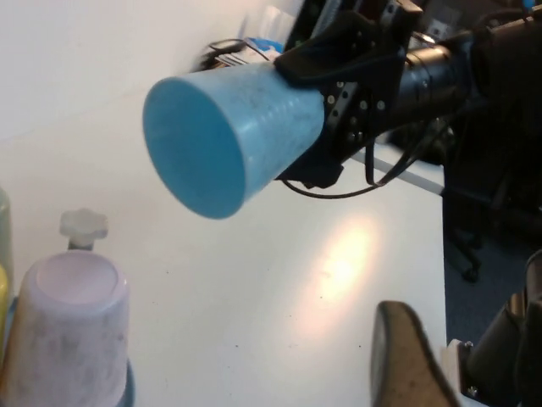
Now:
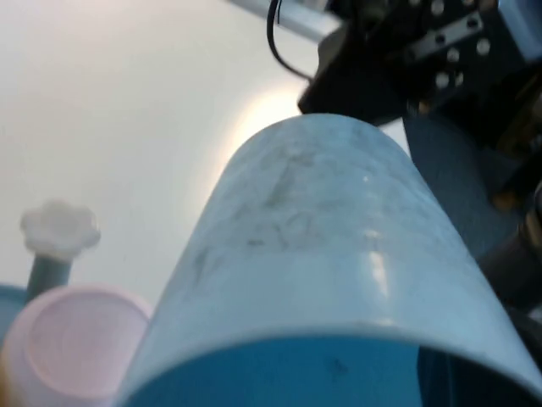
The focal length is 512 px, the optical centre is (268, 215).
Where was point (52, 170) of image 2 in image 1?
[117, 250]
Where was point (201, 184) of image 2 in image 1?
[234, 274]
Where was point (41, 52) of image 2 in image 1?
[130, 179]
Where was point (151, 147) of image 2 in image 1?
[198, 245]
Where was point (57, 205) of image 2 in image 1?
[87, 213]
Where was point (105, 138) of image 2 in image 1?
[163, 235]
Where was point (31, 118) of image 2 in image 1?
[112, 217]
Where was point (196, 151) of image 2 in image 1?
[236, 252]
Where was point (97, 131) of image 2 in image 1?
[159, 230]
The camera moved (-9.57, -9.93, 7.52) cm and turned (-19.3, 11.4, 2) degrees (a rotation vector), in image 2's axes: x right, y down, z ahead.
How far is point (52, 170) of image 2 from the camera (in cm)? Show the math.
In image 1: (117, 250)
Lens distortion: small
Corrected for the turn = (117, 250) rotated by (19.3, -11.4, -2) degrees = (-13, 77)
Parallax in y = 77 - 170 = -93 px
Pixels from centre = 77 - 215 = -138 px
Depth = (focal length · move down - pixels from centre · move ahead) / parallax = (512 · (-9.93) - (-138) · 7.52) / (-93) = (-5084.16 - (-1037.76)) / (-93) = -4046.4 / (-93) = 43.5 cm
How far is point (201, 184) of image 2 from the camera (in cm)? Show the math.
In image 1: (234, 274)
Lens distortion: small
Corrected for the turn = (234, 274) rotated by (19.3, -11.4, -2) degrees = (125, 101)
Parallax in y = 101 - 184 = -83 px
Pixels from centre = 101 - 215 = -114 px
Depth = (focal length · move down - pixels from centre · move ahead) / parallax = (512 · (-9.93) - (-114) · 7.52) / (-83) = (-5084.16 - (-857.28)) / (-83) = -4226.88 / (-83) = 50.9 cm
